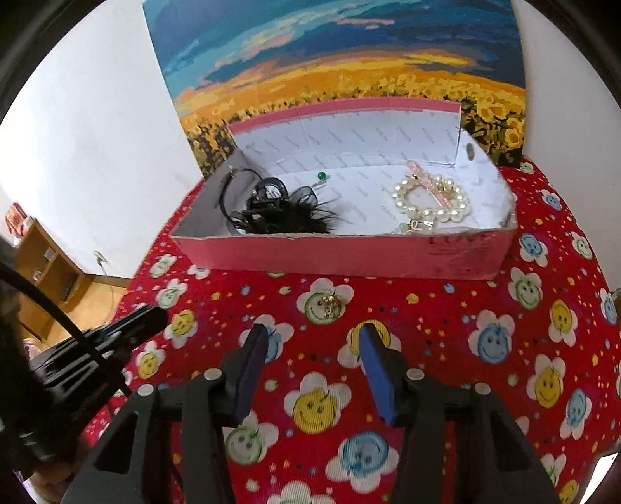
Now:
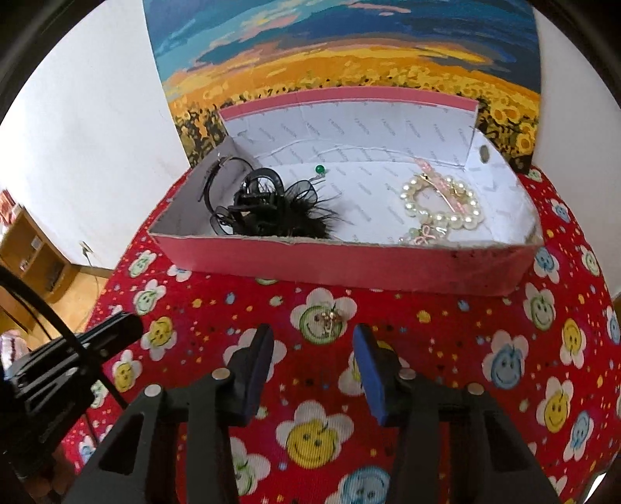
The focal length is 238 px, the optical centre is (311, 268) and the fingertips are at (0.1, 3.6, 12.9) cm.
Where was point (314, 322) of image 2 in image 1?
[317, 306]
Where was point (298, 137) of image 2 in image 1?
[300, 147]
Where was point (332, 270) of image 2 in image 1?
[331, 261]
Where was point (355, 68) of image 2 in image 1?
[348, 81]
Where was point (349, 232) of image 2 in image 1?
[348, 230]
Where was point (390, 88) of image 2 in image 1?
[380, 98]
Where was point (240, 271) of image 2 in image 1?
[252, 267]
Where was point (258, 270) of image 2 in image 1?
[268, 266]
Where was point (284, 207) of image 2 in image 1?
[289, 210]
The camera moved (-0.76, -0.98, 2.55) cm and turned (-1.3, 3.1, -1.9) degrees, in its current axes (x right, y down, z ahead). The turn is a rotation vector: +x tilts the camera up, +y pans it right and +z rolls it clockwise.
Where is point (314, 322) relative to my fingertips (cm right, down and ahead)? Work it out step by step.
Same point in image 1: (317, 306)
Lens distortion: small
Corrected for the turn = (317, 306) rotated by (1.3, -3.1, 1.9) degrees = (303, 300)
Parallax in y = 300 - 322 = -22 px
Pixels from centre = 300 - 268 = 32 px
Depth = (focal length × move down - pixels from centre × move ahead) / parallax = (238 × (-0.98) - 32 × 2.55) / (-22) = (-233.24 - 81.6) / (-22) = -314.84 / (-22) = 14.3 cm
Right of the camera = (x - centre x) × depth / focal length = (314 - 311) × 14.3 / 238 = 0.2 cm
Down from the camera = (y - centre y) × depth / focal length = (322 - 268) × 14.3 / 238 = 3.2 cm
From the fingertips = (right, down, depth) - fingertips = (0.2, 3.2, 14.3) - (0.1, 3.6, 12.9) = (0.1, -0.4, 1.4) cm
Between the fingers? maybe
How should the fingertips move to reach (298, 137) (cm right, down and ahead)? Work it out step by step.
Same point in image 1: (300, 147)
Lens distortion: too large to triangulate
Depth by eye ≈ 23.3 cm
Right of the camera ≈ -1.5 cm
Down from the camera ≈ -14.5 cm
From the fingertips = (right, down, depth) - fingertips = (-1.5, -14.5, 23.3) - (0.1, 3.6, 12.9) = (-1.6, -18.1, 10.4) cm
Between the fingers? no
